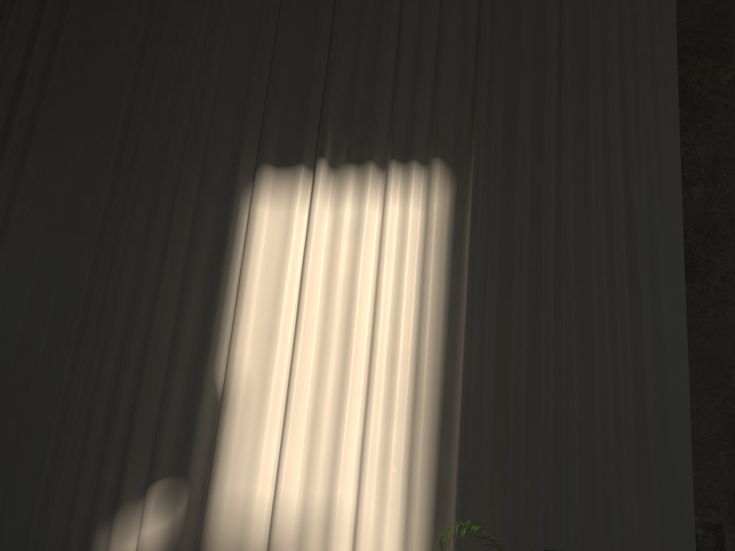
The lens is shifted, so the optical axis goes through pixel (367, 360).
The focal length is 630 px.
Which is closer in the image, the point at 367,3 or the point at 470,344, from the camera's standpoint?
the point at 470,344

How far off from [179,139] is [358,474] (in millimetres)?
3694

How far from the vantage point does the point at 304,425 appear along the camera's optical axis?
5100mm

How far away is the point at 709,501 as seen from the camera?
174 inches

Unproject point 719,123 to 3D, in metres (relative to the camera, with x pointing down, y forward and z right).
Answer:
(-1.93, 5.13, 2.86)

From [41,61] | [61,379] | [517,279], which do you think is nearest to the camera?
[517,279]

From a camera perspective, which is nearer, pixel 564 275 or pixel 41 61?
pixel 564 275

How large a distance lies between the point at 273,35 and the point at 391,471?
444 cm

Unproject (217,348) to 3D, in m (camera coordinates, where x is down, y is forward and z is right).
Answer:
(-0.11, 5.42, -1.29)

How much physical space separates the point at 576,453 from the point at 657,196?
2129 mm

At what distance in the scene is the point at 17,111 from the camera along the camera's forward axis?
6715 mm

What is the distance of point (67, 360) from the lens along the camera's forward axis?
5625 mm

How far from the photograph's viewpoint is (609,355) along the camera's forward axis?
15.4ft

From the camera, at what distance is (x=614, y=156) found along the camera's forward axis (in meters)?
5.08

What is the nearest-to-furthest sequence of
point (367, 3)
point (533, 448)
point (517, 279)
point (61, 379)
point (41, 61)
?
1. point (533, 448)
2. point (517, 279)
3. point (61, 379)
4. point (367, 3)
5. point (41, 61)

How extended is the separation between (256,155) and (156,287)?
155cm

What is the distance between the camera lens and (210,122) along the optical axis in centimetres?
613

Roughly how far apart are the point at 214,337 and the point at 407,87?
282 centimetres

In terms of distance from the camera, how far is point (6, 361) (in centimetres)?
585

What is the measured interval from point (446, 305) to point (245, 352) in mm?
1729

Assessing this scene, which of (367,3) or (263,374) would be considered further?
(367,3)

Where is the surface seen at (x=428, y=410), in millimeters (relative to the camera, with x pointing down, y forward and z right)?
(384, 4849, 466)

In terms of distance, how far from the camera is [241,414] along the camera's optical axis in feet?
17.1
